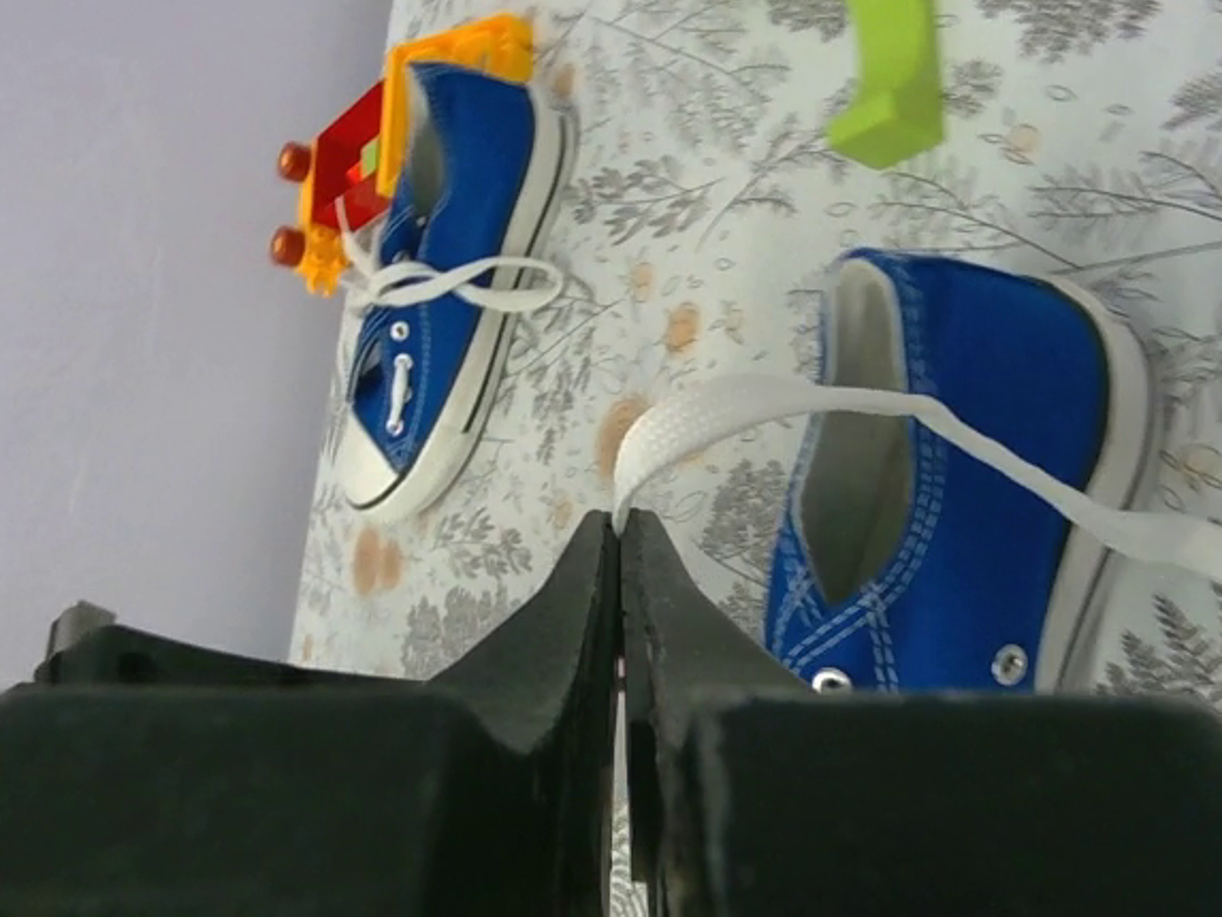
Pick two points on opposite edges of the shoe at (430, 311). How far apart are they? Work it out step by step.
Real size ≈ 24.4 cm
Edge pixels: (351, 505), (524, 85)
Size in the image = √((524 - 351)² + (505 - 85)²) = 454 px
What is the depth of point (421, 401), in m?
0.477
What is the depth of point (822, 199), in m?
0.310
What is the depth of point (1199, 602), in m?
0.203
